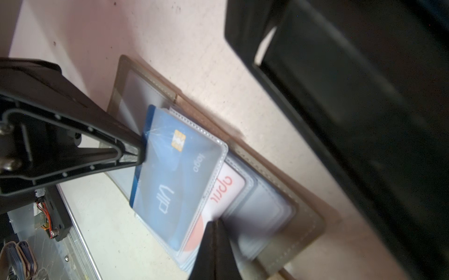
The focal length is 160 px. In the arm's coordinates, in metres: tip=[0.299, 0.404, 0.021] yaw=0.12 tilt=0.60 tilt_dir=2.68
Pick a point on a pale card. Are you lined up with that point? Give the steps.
Pale card: at (228, 191)
Going straight down, the gripper lands at: (221, 222)
Gap right in the picture ≈ 0.008 m
Gap up in the picture ≈ 0.024 m
Picture right, in the arm's axes = (cos(yaw), sin(yaw)) = (cos(0.12), sin(0.12)) = (0.993, 0.120)
Picture up, in the arm's axes = (-sin(yaw), cos(yaw)) = (-0.120, 0.993)
Move = gap right × picture right + gap up × picture up = 0.008 × (0.993, 0.120) + 0.024 × (-0.120, 0.993) = (0.005, 0.025) m
Goal = tip + move = (0.299, 0.404) + (0.005, 0.025) = (0.304, 0.429) m
Length of the move = √(0.005² + 0.025²) = 0.025 m
Lined up (within 0.02 m)? 0.025 ≥ 0.02, so no
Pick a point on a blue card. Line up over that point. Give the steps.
Blue card: at (174, 184)
Going straight down, the gripper lands at: (221, 222)
Gap right in the picture ≈ -0.029 m
Gap up in the picture ≈ 0.023 m
Picture right, in the arm's axes = (cos(yaw), sin(yaw)) = (cos(0.12), sin(0.12)) = (0.993, 0.120)
Picture up, in the arm's axes = (-sin(yaw), cos(yaw)) = (-0.120, 0.993)
Move = gap right × picture right + gap up × picture up = -0.029 × (0.993, 0.120) + 0.023 × (-0.120, 0.993) = (-0.032, 0.019) m
Goal = tip + move = (0.299, 0.404) + (-0.032, 0.019) = (0.267, 0.423) m
Length of the move = √((-0.032)² + 0.019²) = 0.037 m
Already lined up (within 0.02 m)? 0.037 ≥ 0.02, so no
